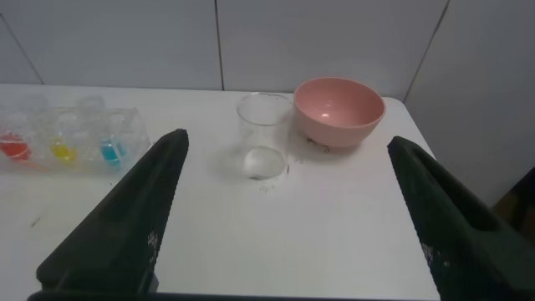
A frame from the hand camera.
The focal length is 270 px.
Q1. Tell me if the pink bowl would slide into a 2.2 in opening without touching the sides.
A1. No.

